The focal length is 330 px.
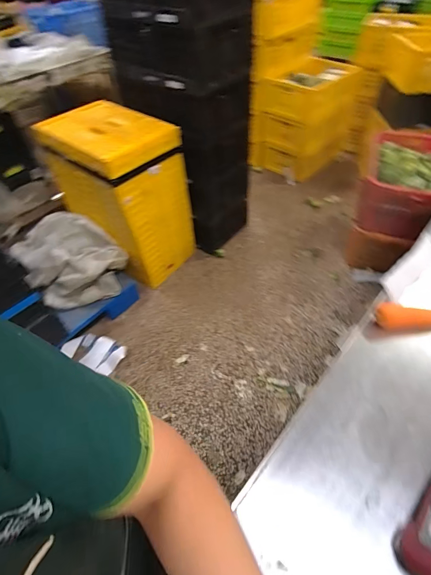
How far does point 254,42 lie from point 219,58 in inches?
36.74

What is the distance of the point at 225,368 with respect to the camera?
1548 mm

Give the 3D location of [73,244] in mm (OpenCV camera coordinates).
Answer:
(-742, -224, 1725)

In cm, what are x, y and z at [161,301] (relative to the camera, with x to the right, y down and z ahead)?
(-29.6, 7.9, 179.9)

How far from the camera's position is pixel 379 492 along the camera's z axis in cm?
51.6

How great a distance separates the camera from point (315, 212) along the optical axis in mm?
2266

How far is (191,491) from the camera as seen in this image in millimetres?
289

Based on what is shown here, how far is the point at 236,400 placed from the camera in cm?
145.2

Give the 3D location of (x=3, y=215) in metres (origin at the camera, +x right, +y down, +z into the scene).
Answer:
(-1.324, -0.451, 2.052)

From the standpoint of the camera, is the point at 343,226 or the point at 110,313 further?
the point at 343,226

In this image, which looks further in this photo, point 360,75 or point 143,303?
point 360,75

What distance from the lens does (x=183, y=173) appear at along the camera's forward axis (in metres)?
1.637

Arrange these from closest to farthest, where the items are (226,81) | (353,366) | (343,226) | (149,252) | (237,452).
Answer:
(353,366), (237,452), (226,81), (149,252), (343,226)

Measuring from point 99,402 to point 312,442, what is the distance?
446mm

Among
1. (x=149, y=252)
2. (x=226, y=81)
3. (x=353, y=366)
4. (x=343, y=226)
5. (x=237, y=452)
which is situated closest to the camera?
(x=353, y=366)

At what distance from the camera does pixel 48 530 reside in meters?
0.203

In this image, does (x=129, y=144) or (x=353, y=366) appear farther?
(x=129, y=144)

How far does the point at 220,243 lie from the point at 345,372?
55.98 inches

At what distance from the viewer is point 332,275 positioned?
1.889 m

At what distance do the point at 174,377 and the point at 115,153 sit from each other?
3.296 ft

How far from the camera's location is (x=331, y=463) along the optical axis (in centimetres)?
54.2

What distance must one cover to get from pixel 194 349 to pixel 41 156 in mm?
1823

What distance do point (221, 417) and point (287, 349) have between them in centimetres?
45.7
